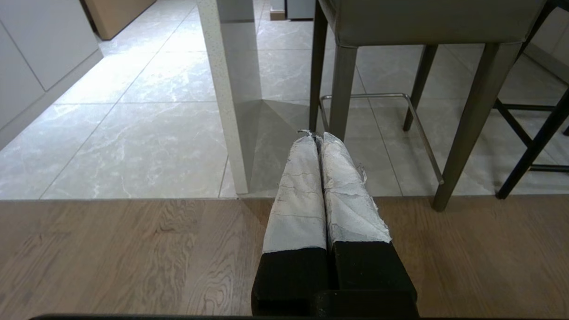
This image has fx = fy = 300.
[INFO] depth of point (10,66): 51 in
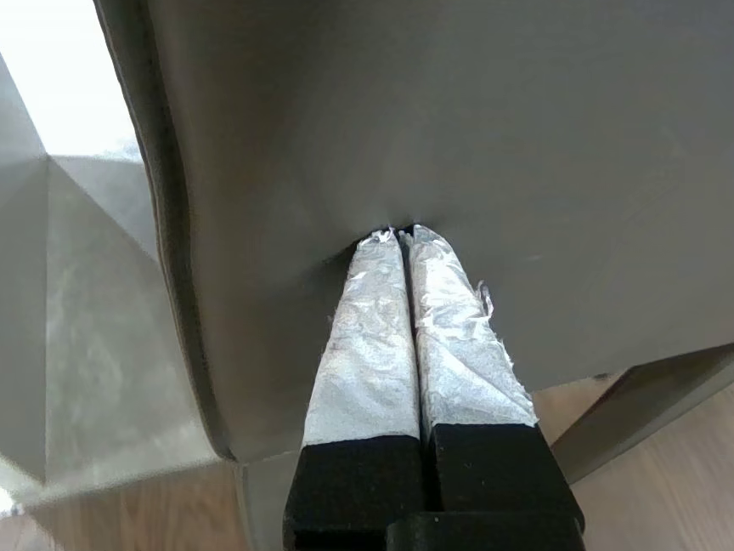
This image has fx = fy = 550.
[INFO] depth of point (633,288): 8 in
